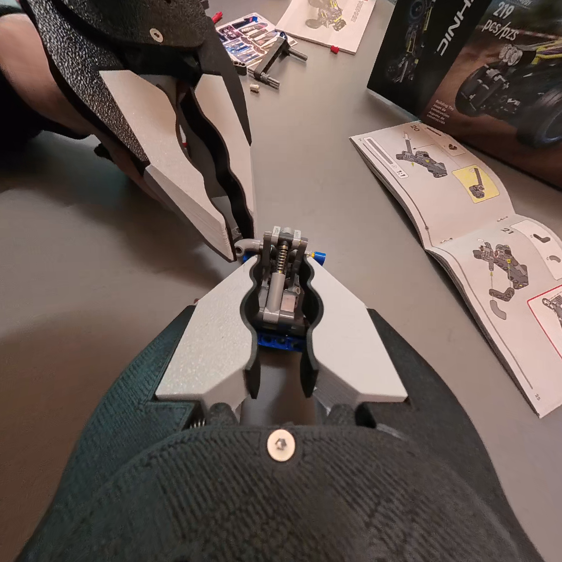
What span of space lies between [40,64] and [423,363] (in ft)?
0.707

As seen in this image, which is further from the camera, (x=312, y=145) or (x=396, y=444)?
(x=312, y=145)

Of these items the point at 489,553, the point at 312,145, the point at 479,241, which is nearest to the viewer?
the point at 489,553

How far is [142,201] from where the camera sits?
19.5cm

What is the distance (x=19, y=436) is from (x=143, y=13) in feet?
0.766

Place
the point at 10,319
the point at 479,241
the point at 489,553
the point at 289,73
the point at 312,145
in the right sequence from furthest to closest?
the point at 289,73
the point at 312,145
the point at 479,241
the point at 10,319
the point at 489,553

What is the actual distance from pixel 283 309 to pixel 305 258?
0.099ft

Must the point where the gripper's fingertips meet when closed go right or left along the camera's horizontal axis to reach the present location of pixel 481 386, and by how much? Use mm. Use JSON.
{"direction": "right", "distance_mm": 139}

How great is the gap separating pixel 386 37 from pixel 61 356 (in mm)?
372

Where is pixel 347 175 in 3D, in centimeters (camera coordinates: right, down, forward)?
(6.2, -9.9, 22.1)

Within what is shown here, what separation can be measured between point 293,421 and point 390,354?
4.00 inches

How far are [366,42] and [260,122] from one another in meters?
0.200

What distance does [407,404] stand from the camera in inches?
2.41

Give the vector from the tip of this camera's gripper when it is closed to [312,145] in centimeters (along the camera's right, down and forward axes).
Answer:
(3.0, -11.8, 7.8)

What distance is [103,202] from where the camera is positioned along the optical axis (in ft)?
0.631

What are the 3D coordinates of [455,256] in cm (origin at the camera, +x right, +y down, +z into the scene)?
(13.7, -1.9, 18.4)

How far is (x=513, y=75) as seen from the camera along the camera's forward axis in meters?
0.189

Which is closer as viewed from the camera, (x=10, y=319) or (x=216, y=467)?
(x=216, y=467)

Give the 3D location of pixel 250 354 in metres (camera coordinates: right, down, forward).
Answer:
(-0.010, 0.023, 0.074)

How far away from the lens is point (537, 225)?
20.1 cm

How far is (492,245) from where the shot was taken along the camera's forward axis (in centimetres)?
19.0

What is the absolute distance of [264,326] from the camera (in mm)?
129

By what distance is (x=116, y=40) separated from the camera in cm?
10.5

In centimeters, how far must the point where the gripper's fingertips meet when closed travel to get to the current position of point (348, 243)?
7.2

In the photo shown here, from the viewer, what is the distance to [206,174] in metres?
0.168

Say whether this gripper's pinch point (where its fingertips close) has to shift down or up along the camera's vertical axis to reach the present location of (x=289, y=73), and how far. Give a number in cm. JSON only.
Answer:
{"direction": "up", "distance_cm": 22.1}
